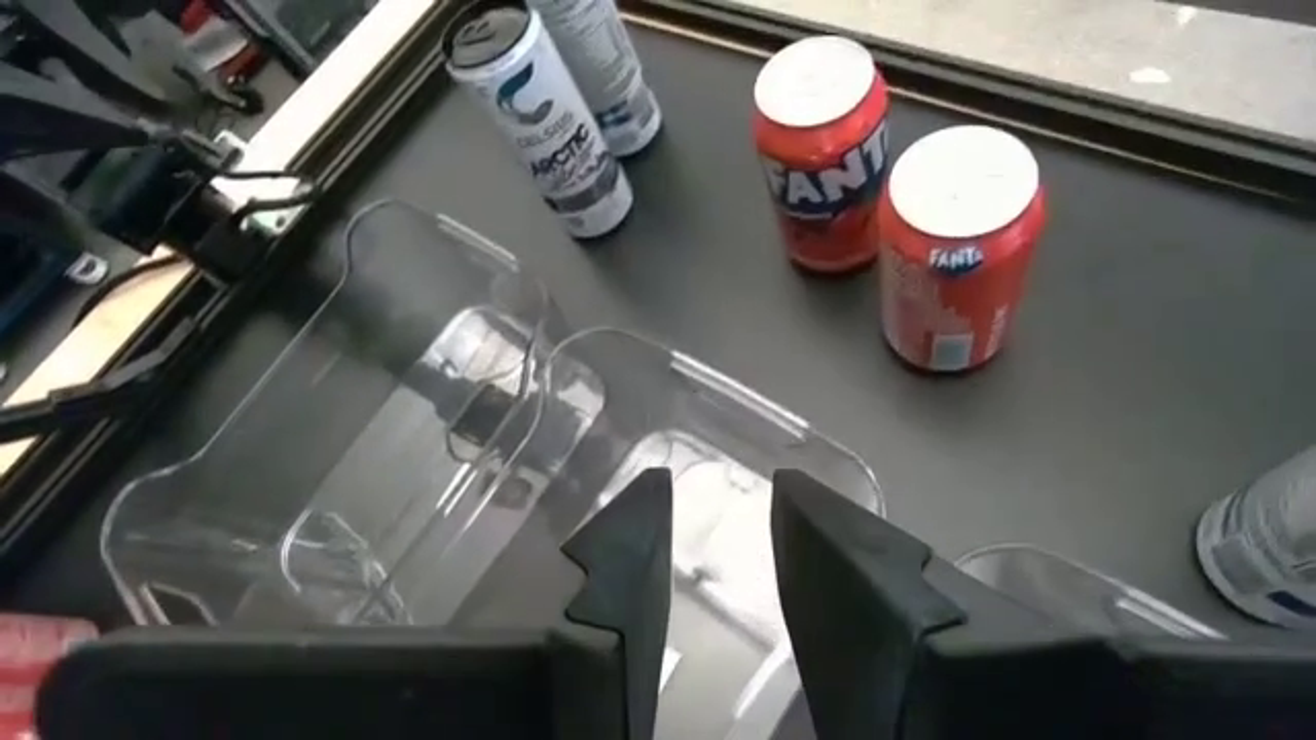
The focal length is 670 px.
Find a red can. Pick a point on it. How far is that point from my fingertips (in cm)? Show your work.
Where the fingertips would meet: pixel (724, 486), depth: about 10.9 cm
Red can: pixel (819, 89), depth: about 30.6 cm
Ahead = object depth - fingertip depth = 30.6 - 10.9 = 19.7 cm
Right of the fingertips: about 6.3 cm
Down from the fingertips: about -15.0 cm
Distance = sqrt(ahead^2 + right^2 + down^2) = sqrt(19.7^2 + 6.3^2 + (-15.0)^2) = 25.5 cm
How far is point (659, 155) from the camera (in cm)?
49.4
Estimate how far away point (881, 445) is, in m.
0.355
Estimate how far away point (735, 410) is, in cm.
29.8
